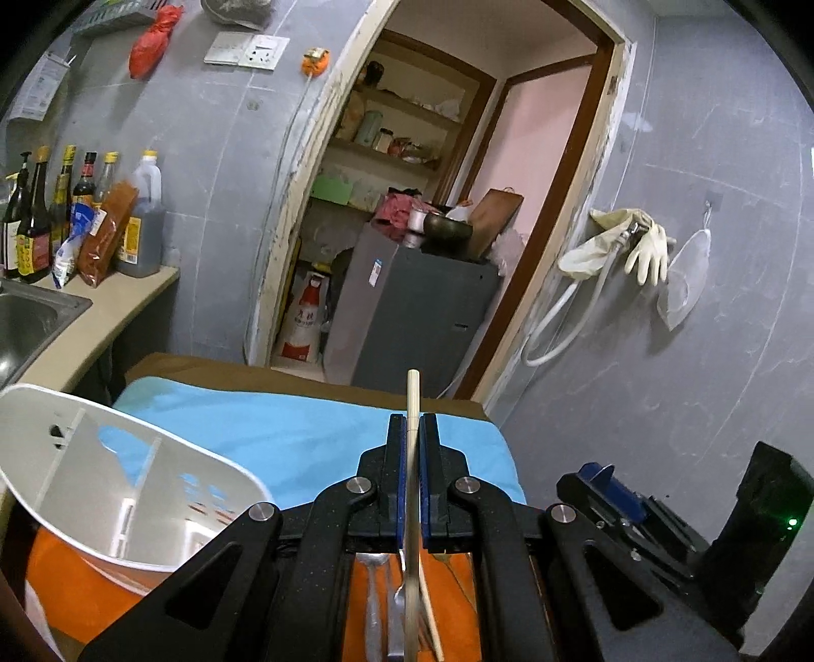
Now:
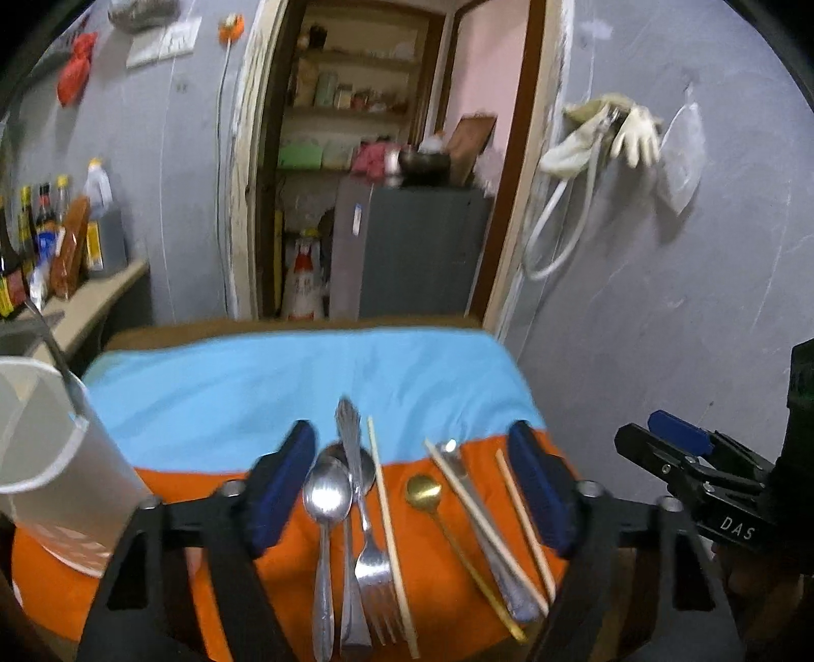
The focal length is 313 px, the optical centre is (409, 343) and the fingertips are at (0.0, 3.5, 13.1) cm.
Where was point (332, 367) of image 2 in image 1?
[371, 439]
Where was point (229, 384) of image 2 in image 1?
[282, 441]
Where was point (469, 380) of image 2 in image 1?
[475, 463]
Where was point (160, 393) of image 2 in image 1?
[219, 436]
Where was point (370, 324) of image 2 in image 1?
[402, 401]
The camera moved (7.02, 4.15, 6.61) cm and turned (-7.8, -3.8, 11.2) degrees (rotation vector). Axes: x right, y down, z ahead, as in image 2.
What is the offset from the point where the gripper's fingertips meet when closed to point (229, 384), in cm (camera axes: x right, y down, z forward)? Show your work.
In image 1: (282, 441)
Lens distortion: too large to triangulate
Depth: about 23.7 cm
Right of the camera: about -15.5 cm
Down from the camera: about 3.5 cm
Offset = (right, down, depth) - fingertips = (-15.5, 3.5, 23.7) - (0.0, 3.5, 13.1) = (-15.5, 0.0, 10.6) cm
Is that point where the fingertips would close? no
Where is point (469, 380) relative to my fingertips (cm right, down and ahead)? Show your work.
In image 1: (475, 463)
Lens distortion: too large to triangulate
Depth: about 31.1 cm
Right of the camera = (x - centre x) * depth / focal length = (469 - 409) * 31.1 / 313 = 6.0 cm
Down from the camera = (y - centre y) * depth / focal length = (380 - 343) * 31.1 / 313 = 3.7 cm
Offset = (right, down, depth) - fingertips = (6.0, 3.7, 31.1) - (0.0, 3.5, 13.1) = (6.0, 0.2, 18.0) cm
Is that point where the fingertips would close? no
